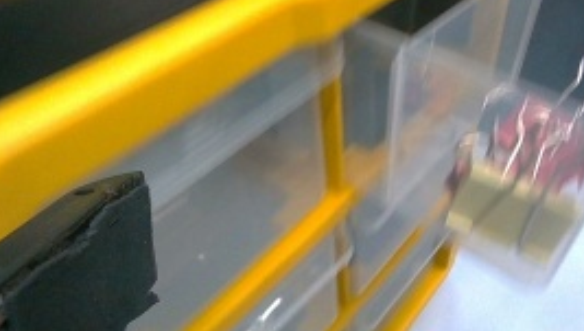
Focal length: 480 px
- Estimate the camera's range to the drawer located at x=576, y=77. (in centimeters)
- Roughly 21.8 cm.
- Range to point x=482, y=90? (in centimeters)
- Roughly 13.6 cm.
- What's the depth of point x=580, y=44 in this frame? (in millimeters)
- Roughly 209 mm.
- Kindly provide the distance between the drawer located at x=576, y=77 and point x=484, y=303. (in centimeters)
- Roughly 23.1 cm.
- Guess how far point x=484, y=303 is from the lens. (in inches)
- Roughly 15.1 in.
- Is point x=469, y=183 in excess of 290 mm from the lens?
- No.
